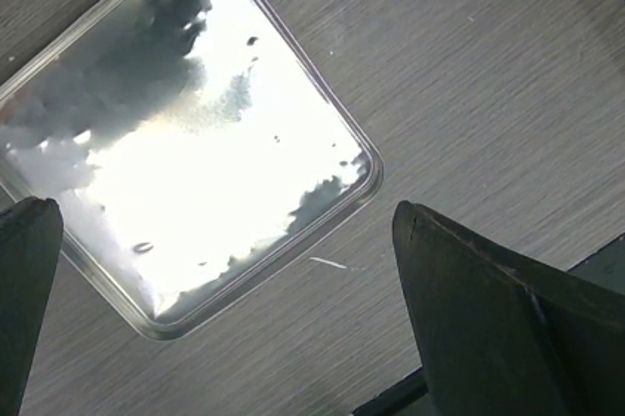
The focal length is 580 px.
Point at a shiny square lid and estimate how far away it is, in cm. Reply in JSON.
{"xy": [172, 136], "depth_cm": 34.4}
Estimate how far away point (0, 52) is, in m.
0.331
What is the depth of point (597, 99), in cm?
34.8
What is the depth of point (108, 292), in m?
0.364
